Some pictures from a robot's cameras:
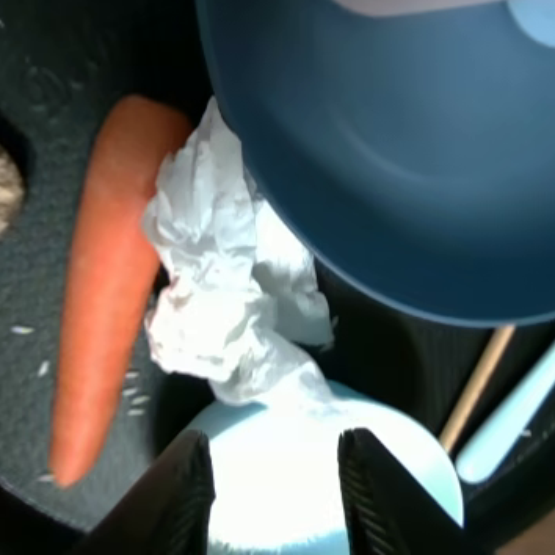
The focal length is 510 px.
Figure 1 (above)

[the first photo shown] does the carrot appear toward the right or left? left
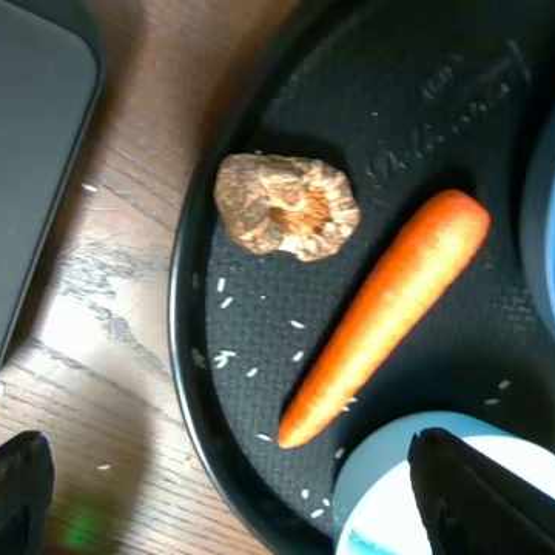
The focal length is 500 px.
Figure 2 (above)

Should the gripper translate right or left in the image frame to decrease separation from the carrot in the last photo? right
